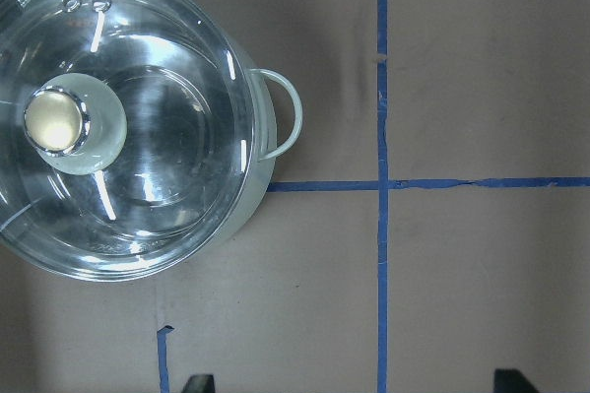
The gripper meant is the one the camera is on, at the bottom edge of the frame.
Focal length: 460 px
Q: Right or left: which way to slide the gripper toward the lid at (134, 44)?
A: I'm going with left.
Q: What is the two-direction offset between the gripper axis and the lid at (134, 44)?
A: Go 0.161 metres left and 0.178 metres up.
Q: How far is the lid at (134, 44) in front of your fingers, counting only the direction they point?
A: Around 0.227 metres to go.
